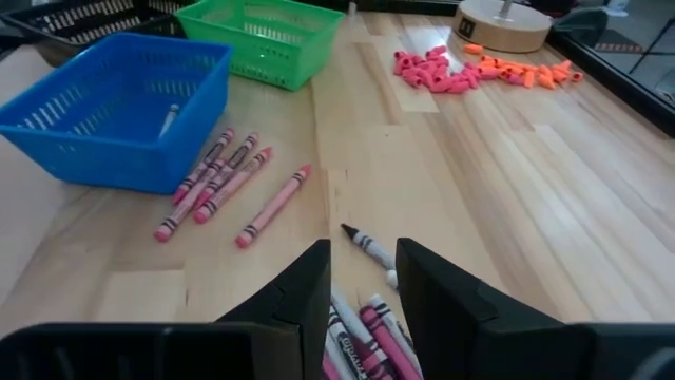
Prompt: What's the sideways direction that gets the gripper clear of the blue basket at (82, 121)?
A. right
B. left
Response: A

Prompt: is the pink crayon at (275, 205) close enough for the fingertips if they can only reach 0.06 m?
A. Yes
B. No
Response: B

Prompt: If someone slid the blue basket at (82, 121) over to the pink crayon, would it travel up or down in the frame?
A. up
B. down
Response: B

